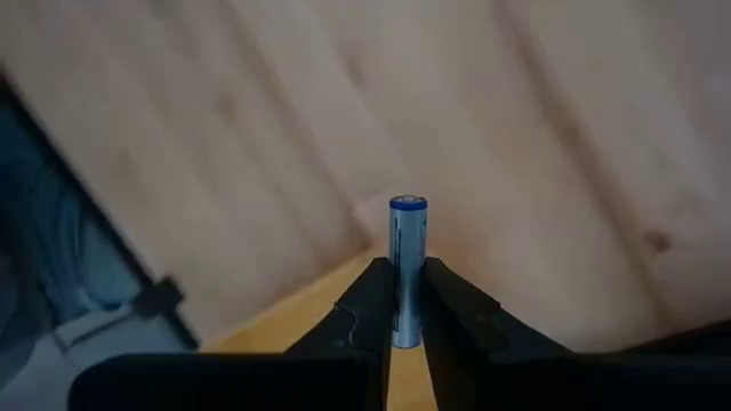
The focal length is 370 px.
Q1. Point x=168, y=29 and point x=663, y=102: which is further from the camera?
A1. Point x=168, y=29

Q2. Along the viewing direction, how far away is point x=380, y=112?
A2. 0.225 m

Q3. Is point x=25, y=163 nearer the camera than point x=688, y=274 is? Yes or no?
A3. No

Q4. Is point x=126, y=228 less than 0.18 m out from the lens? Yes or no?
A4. No

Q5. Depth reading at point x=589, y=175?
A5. 0.205 m

